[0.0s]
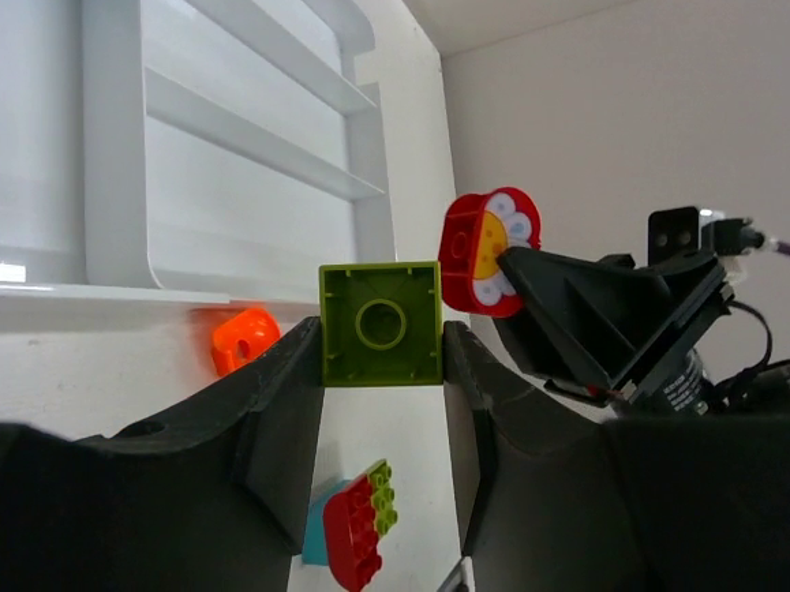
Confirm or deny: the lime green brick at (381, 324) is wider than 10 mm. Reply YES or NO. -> YES
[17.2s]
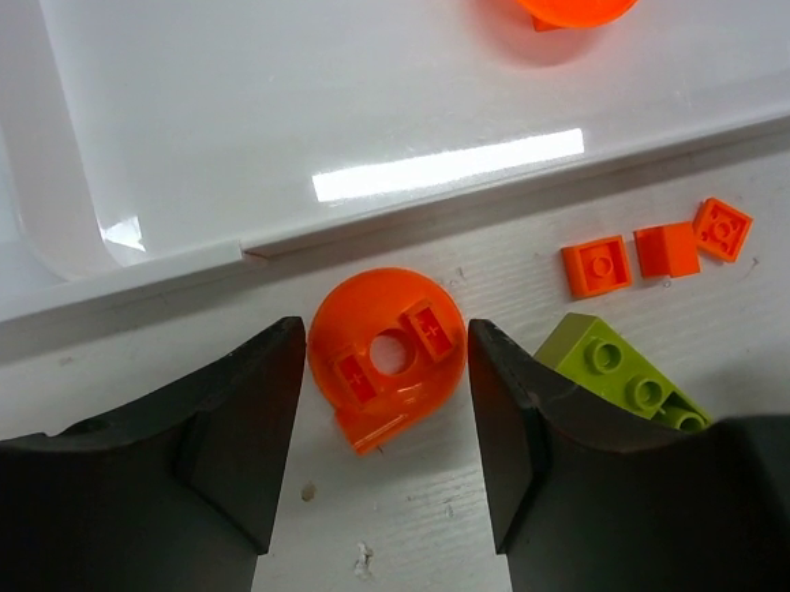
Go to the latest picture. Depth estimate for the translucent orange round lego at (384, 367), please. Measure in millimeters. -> 153
